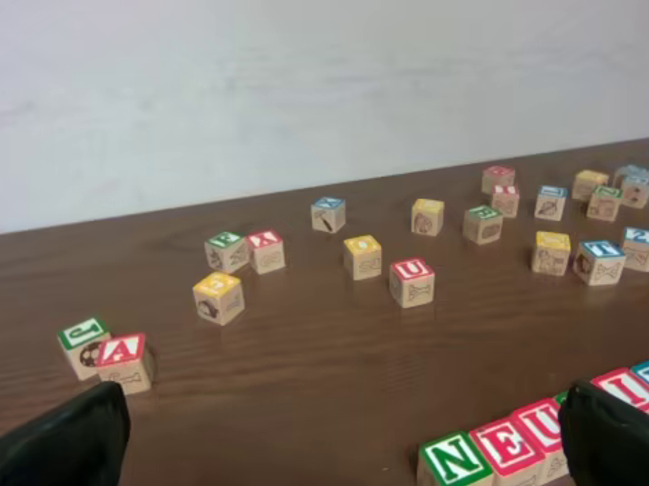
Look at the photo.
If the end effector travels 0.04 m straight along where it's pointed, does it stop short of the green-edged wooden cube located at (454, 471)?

Yes

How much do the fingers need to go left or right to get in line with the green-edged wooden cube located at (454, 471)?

0.060 m to the right

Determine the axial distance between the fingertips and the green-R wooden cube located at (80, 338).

About 0.195 m

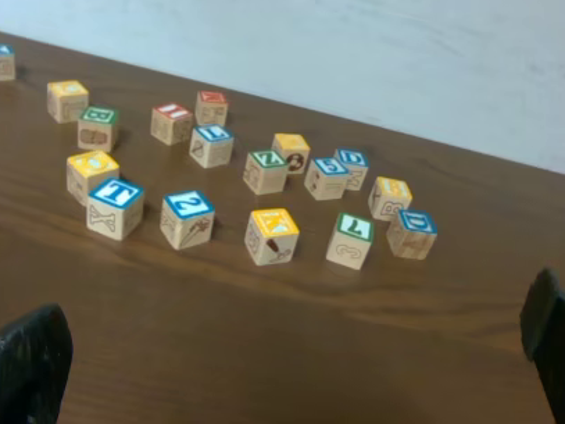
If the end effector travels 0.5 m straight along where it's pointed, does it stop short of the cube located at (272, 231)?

No

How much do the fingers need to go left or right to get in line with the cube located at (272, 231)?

0.013 m to the left

